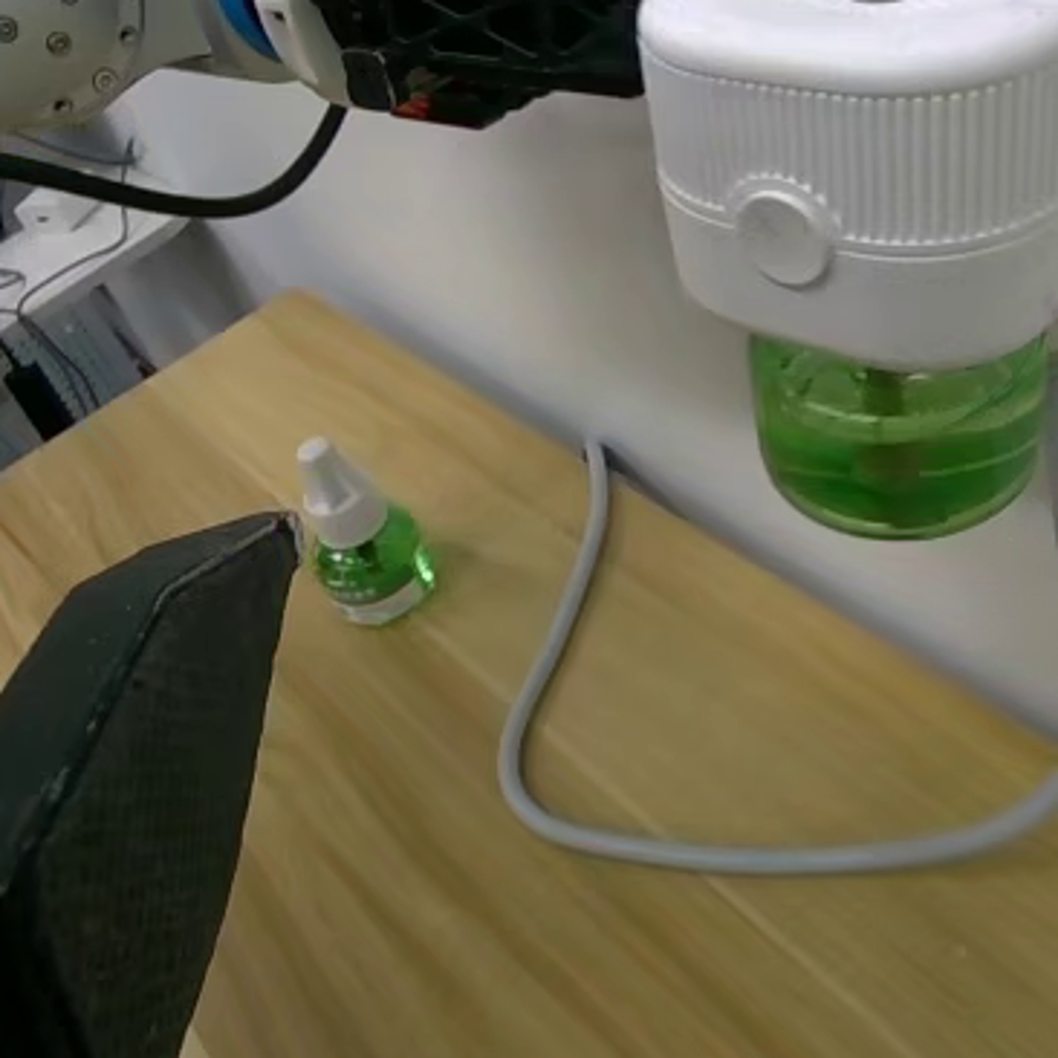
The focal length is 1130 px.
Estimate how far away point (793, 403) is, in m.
0.170
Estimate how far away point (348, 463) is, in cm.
42.0
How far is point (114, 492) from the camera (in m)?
0.554
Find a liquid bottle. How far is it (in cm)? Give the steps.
Location: (374, 568)
Edges: (311, 440), (399, 616)
Apparent span = sqrt((399 - 311)**2 + (616 - 440)**2) = 197 px
Physical span ~ 7.7 cm
Depth = focal length * physical span / apparent span = 1130 * 7.7 / 197 = 44.2 cm
